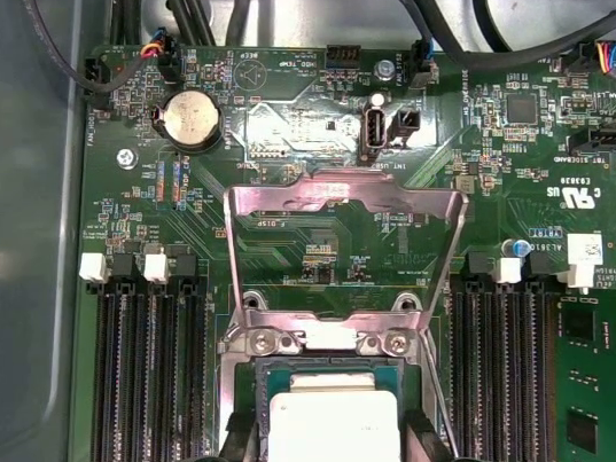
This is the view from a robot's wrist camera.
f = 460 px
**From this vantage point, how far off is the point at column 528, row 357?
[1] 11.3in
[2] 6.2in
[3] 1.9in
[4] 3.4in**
[2] 6.2in

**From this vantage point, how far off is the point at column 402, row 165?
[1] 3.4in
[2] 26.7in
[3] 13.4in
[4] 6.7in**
[4] 6.7in

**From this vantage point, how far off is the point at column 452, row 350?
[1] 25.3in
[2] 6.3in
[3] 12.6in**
[2] 6.3in

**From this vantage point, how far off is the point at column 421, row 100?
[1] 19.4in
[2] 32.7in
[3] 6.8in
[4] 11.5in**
[3] 6.8in

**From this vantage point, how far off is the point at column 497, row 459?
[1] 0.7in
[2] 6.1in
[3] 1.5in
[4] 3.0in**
[2] 6.1in

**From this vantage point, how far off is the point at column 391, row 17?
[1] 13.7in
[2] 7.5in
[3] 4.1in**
[2] 7.5in

